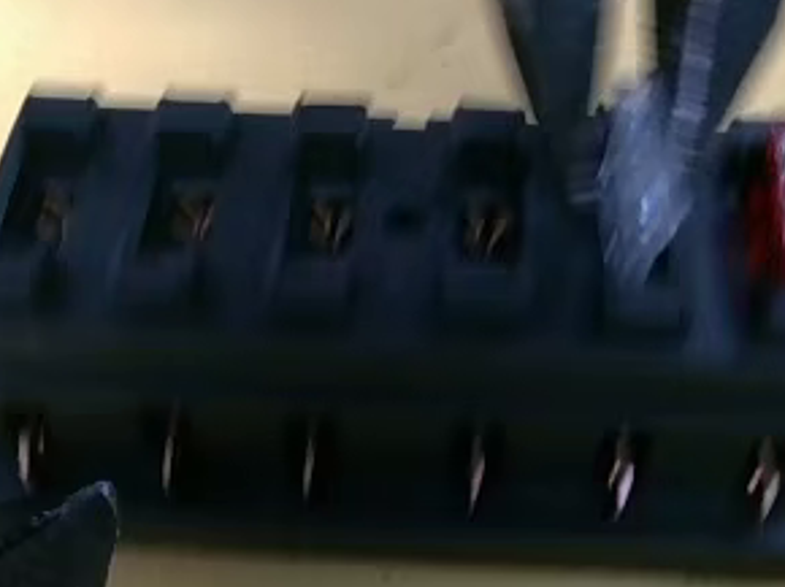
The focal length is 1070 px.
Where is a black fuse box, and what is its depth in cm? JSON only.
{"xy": [312, 325], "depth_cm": 10.6}
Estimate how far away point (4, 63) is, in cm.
17.1
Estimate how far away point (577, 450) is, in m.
0.11
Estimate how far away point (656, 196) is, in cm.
10.2
